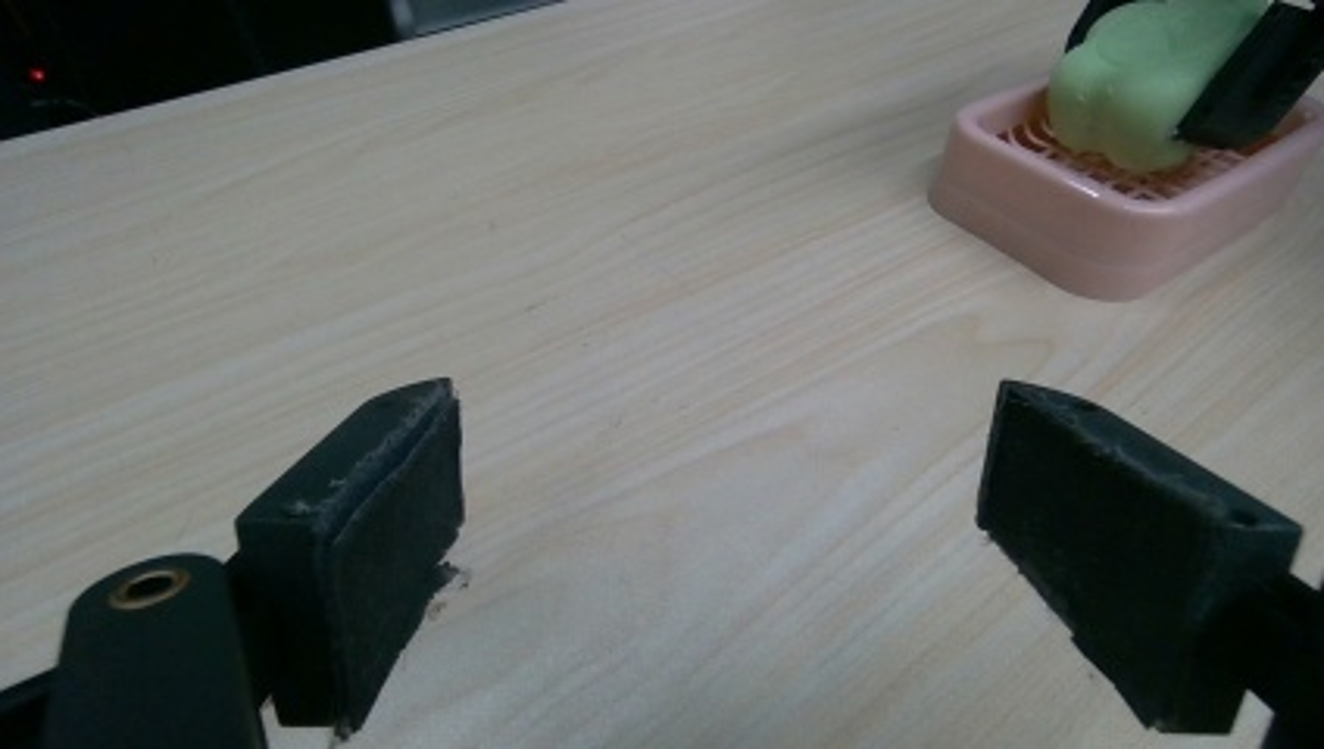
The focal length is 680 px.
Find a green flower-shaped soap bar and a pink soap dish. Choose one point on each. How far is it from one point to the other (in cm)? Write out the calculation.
Green flower-shaped soap bar: pixel (1128, 82), depth ≈ 21.9 cm
Pink soap dish: pixel (1106, 226), depth ≈ 20.9 cm
Difference in the image plane ≈ 5.1 cm
Depth difference = 21.9 - 20.9 = 1.0 cm
Distance = √(difference in the image plane² + depth difference²) = √(5.1² + 1.0²) = 5.2 cm
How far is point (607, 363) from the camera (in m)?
0.210
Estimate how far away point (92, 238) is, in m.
0.262
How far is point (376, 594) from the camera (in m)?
0.072
